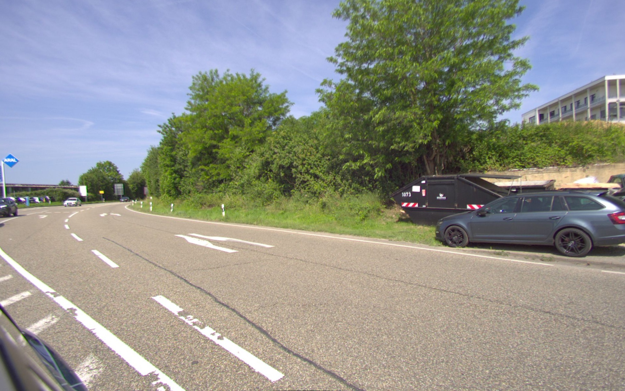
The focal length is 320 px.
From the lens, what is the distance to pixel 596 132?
16054mm

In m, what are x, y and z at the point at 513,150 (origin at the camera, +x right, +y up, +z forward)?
(10.28, 2.13, 16.23)

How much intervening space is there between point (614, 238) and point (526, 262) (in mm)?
1773

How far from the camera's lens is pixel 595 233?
282 inches

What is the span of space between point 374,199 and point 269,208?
8.45m

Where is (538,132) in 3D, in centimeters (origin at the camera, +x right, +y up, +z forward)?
(1184, 307, 1666)

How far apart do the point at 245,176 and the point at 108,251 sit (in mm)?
17073

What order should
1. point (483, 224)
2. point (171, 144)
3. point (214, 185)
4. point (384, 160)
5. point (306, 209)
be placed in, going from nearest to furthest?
point (483, 224), point (384, 160), point (306, 209), point (214, 185), point (171, 144)

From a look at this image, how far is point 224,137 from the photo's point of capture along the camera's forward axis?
93.9 ft

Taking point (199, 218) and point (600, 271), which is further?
point (199, 218)

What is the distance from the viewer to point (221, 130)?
30.0 m

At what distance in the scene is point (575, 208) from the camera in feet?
24.8

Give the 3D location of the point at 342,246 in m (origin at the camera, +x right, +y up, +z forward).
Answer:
(1.03, -1.51, 9.64)

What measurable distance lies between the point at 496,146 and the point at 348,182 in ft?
25.1

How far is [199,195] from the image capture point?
31400mm

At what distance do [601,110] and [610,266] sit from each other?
278ft

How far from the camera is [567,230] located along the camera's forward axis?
7.43 m

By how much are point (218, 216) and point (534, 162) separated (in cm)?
1792

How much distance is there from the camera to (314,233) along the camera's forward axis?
1296 centimetres

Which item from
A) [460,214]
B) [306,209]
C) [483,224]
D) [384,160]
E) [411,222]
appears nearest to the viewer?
[483,224]

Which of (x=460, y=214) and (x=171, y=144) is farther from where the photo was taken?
(x=171, y=144)

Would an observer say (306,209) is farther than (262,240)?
Yes

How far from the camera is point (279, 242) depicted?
10.7 metres
